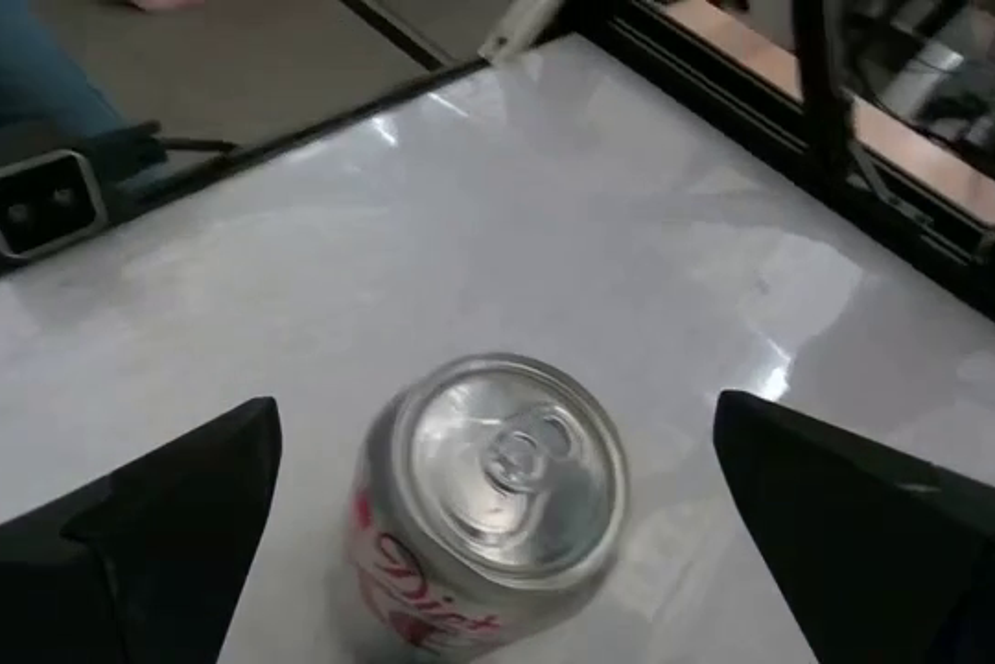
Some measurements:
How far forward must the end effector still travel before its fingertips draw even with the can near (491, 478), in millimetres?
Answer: 10 mm.
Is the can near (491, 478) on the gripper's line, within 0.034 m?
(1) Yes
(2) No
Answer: 1
